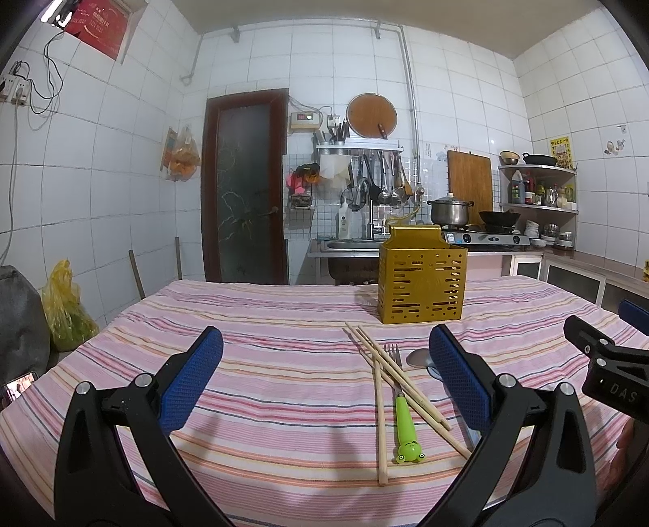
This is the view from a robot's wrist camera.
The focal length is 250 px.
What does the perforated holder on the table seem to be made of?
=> It seems to be made of plastic.
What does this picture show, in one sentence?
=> It shows a tiled kitchen seen from a gripper's camera, with eating utensils and a yellow holder on a striped table.
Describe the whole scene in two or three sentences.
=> A table with a striped covering stands in a white-tiled kitchen, with chopsticks, a fork, a spoon and a perforated yellow holder on it. Behind it are a sink, a stove with a pot and pan, hanging utensils and a dark-framed door. Black gripper parts with blue pads reach in from the bottom and right edges.
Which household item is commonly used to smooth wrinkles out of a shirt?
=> A clothes iron
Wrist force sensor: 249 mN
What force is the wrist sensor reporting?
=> The wrist sensor is reporting 249 mN.
Could you check if point (170, 106) is closer to the camera than 300 centimetres?
=> yes
How far away does the metal spoon located at (420, 358) sit from the point where this was shot? Answer in a sentence.
=> Relative to the camera, the metal spoon located at (420, 358) sits at a depth of 29 centimetres.
Answer this for the image: the brown door located at (243, 187) closer to the camera than the green frog handle located at (406, 422)?
=> no
Which sits further from the lens, point (252, 205) or the pink striped cloth located at (264, 349)? Answer in a sentence.
=> Between the pink striped cloth located at (264, 349) and point (252, 205), the one lying at greater depth is point (252, 205).
